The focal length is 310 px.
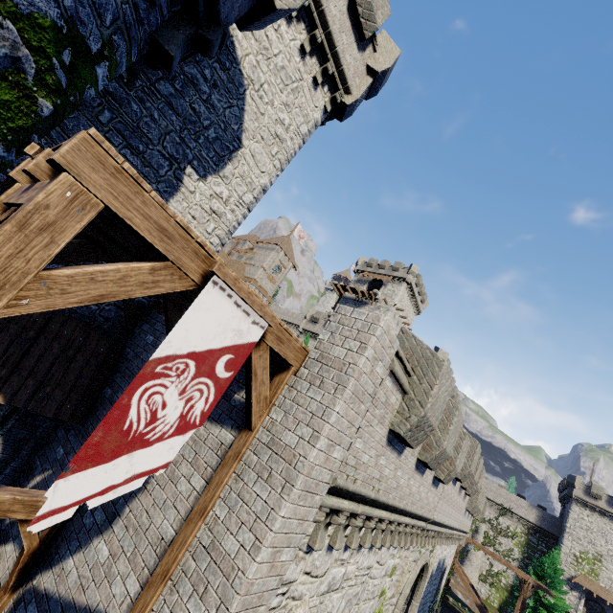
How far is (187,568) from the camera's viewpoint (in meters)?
4.15

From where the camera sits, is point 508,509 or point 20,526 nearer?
point 20,526

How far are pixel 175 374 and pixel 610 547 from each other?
6765 cm

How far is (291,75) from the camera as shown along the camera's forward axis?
34.0 feet

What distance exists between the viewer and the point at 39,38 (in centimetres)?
403

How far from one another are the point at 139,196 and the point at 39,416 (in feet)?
23.9

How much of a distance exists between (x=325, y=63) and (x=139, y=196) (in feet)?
38.3

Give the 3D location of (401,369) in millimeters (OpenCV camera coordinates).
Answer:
(1928, 1269, 6199)

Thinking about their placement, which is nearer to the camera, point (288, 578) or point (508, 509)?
point (288, 578)

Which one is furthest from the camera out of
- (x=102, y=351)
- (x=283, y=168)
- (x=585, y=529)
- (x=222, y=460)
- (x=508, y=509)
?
(x=508, y=509)

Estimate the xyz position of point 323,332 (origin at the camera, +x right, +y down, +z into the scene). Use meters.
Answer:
(0.29, 0.46, 5.34)

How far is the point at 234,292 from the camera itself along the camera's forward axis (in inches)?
144

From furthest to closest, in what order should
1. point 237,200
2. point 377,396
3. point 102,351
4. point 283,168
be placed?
point 283,168 > point 237,200 > point 102,351 > point 377,396

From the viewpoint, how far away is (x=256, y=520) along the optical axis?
13.4 feet

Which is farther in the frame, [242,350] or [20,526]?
[20,526]

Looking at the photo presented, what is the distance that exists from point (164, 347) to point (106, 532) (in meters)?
4.23

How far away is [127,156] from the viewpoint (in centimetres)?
741

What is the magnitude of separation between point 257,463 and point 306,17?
13.3 m

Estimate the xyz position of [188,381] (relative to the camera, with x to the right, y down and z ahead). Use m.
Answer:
(-1.33, 0.85, 3.45)

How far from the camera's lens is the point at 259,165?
10.2m

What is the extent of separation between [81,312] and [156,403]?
5.77 meters

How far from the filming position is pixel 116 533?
497 cm

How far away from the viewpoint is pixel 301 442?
4410 mm
